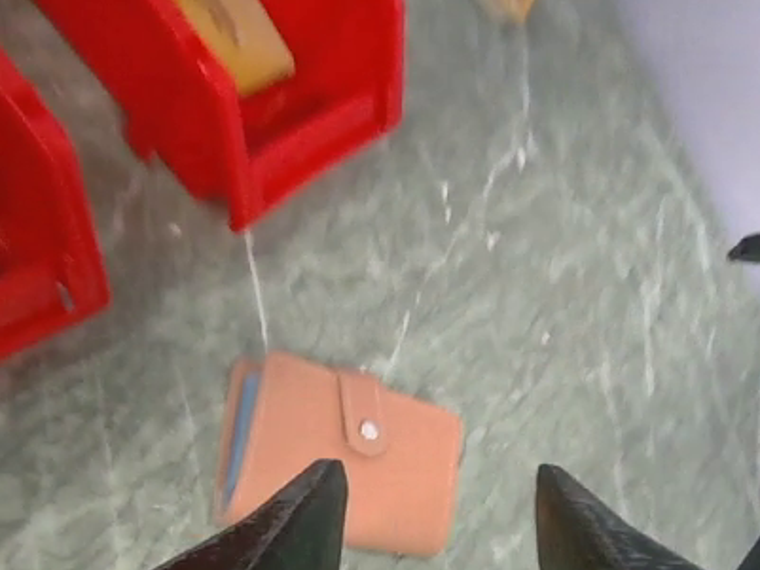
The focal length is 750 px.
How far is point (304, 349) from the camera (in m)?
0.354
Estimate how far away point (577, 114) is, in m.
0.533
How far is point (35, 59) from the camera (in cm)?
31.1
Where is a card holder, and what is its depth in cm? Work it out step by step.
Position in the image: (298, 411)
Endpoints: (222, 432), (455, 475)
Span in pixels = sqrt((455 - 222)^2 + (475 - 432)^2) = 237 px
Actual span: about 11.0 cm
Depth = focal length * actual span / span in pixels = 750 * 11.0 / 237 = 34.8 cm
